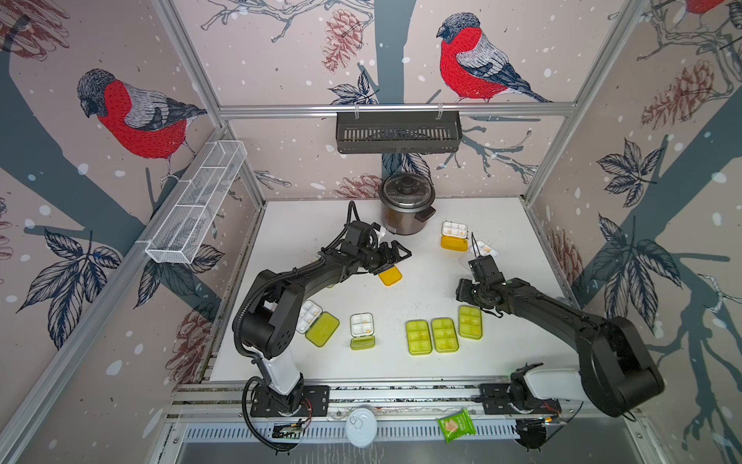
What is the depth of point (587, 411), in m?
0.708
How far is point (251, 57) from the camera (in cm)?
84.3
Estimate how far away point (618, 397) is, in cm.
41.5
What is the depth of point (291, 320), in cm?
49.0
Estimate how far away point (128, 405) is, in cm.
74.7
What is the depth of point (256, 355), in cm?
50.8
